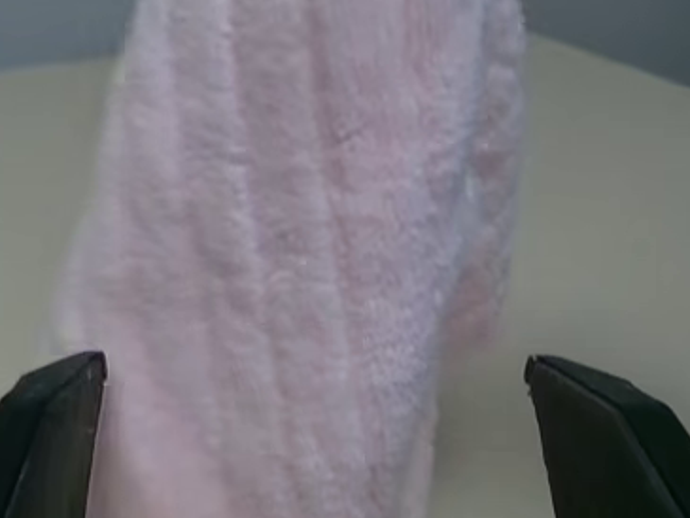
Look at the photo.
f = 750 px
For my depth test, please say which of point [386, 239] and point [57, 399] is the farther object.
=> point [386, 239]
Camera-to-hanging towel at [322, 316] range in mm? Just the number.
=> 149
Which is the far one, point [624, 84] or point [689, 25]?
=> point [689, 25]
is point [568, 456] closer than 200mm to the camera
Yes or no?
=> Yes
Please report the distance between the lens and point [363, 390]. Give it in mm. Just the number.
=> 147
